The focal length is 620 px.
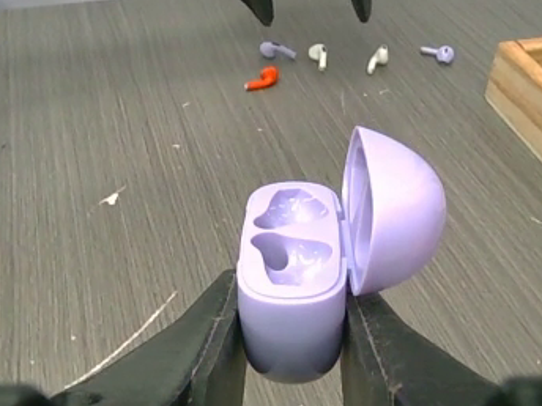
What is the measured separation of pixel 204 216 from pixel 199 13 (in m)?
0.300

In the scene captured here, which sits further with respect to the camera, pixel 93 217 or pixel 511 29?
pixel 511 29

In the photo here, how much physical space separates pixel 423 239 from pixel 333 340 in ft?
0.083

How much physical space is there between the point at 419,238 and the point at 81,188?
1.169ft

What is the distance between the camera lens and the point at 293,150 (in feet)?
1.509

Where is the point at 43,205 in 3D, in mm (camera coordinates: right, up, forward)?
(-149, -2, 414)

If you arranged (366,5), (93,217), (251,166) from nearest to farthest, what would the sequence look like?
(93,217), (251,166), (366,5)

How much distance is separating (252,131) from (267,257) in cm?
36.2

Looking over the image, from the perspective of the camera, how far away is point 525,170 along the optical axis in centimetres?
44.3

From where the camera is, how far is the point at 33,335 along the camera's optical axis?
1.102ft

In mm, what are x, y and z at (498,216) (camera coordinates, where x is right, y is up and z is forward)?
(152, -9, 407)

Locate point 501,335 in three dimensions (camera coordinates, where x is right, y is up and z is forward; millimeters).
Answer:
(128, -74, 334)

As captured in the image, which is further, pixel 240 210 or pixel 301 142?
pixel 301 142

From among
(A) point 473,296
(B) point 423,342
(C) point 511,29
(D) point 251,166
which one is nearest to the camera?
(B) point 423,342

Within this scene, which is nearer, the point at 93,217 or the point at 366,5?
the point at 93,217

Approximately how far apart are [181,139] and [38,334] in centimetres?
18.7

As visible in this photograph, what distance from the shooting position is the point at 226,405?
0.344ft

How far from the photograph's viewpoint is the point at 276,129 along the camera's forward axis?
1.572 feet

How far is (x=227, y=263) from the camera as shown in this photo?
37.4 cm

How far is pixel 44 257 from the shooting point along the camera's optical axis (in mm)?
379

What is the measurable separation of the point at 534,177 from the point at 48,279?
1.096ft

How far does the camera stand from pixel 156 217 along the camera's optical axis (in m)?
0.405

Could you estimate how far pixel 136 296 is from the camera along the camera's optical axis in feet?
1.166
